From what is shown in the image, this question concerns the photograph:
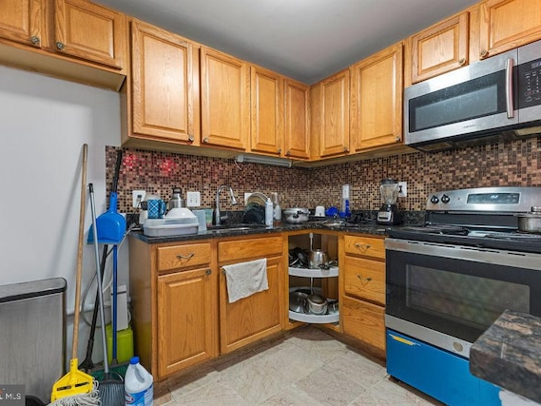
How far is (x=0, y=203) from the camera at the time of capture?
1.50 metres

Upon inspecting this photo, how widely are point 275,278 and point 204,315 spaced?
0.56m

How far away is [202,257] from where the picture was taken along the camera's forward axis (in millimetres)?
1647

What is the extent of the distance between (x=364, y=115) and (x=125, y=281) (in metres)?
2.11

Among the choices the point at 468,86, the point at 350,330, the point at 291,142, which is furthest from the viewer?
the point at 291,142

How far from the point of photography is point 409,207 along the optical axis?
2.20 m

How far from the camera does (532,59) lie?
1404 millimetres

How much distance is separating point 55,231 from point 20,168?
40 cm

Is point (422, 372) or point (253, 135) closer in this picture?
point (422, 372)

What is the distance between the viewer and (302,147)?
2.54 metres

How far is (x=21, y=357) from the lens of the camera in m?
1.30

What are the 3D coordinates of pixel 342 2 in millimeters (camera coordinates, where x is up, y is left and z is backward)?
(1193, -428, -1668)

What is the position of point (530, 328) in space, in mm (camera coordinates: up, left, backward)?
(-181, -373, -411)

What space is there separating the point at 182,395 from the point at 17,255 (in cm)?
121

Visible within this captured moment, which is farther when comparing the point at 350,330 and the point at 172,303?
the point at 350,330

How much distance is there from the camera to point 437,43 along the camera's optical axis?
1736mm

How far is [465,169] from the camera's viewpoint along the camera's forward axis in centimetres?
192

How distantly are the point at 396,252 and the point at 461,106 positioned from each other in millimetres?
921

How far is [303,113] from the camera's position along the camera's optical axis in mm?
2544

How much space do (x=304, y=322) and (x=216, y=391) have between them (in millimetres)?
827

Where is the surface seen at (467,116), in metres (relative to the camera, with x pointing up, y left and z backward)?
(0.49, -1.12, -1.62)

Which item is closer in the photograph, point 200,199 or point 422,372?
point 422,372

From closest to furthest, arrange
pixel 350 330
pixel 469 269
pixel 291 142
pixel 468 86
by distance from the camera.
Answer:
1. pixel 469 269
2. pixel 468 86
3. pixel 350 330
4. pixel 291 142
